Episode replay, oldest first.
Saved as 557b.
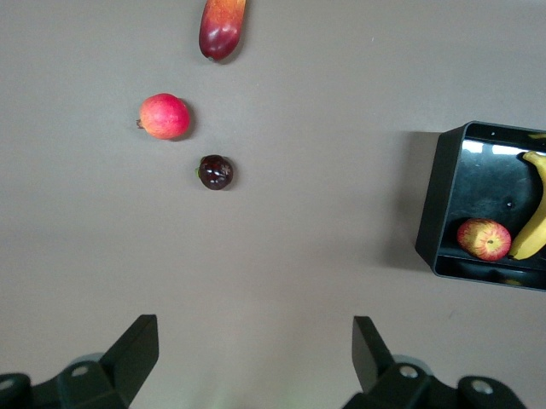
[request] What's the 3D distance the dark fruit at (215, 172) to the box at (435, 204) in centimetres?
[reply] 37.4 cm
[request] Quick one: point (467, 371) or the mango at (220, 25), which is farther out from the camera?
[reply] point (467, 371)
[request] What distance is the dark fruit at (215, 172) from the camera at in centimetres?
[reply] 55.7 cm
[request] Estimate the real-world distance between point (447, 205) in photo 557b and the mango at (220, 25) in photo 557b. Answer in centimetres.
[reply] 45.0 cm
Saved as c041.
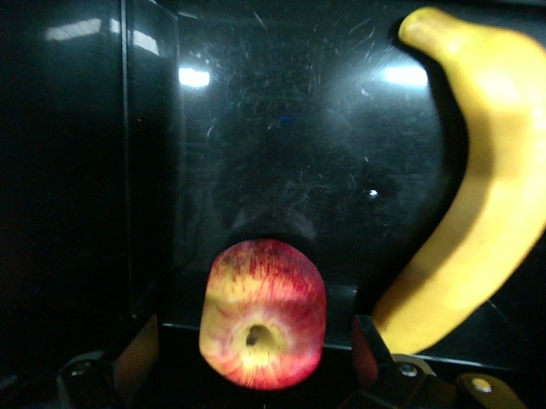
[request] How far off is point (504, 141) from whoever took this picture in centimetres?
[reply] 14.9 cm
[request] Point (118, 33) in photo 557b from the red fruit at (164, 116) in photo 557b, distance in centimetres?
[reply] 18.8 cm
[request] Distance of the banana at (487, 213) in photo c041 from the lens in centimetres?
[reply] 15.9 cm
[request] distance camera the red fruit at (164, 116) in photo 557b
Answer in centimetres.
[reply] 53.5 cm
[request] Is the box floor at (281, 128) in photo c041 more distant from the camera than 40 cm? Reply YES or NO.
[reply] NO
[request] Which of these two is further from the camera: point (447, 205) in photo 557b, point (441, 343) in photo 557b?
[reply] point (441, 343) in photo 557b
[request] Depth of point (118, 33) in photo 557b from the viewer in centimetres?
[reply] 57.5 cm
